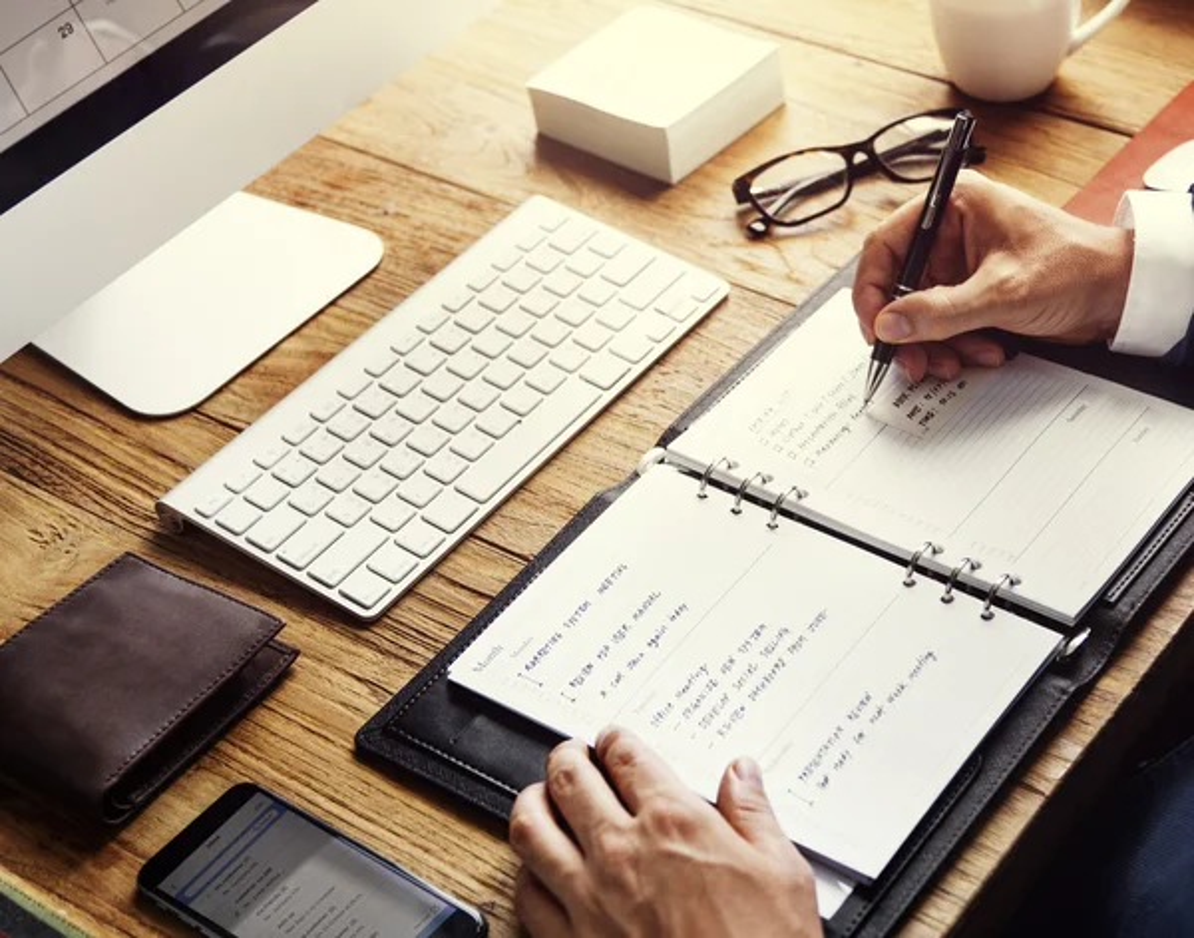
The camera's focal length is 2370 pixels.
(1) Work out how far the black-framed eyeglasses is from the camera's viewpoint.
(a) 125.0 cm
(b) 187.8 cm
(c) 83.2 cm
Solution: (a) 125.0 cm
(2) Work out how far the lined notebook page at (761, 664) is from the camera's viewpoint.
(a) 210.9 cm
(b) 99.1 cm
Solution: (b) 99.1 cm
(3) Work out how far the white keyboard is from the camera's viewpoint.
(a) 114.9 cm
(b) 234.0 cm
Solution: (a) 114.9 cm
